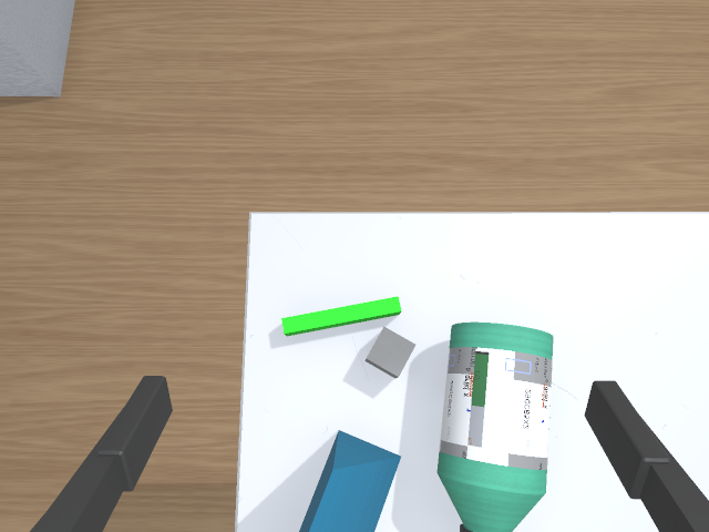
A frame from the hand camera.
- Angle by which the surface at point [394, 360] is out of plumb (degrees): 90
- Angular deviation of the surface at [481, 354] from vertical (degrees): 55
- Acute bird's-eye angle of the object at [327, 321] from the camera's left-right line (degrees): 11
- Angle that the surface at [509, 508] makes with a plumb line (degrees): 53
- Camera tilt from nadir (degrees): 14
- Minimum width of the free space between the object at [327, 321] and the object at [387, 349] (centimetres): 0.9
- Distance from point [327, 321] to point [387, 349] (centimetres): 4.4
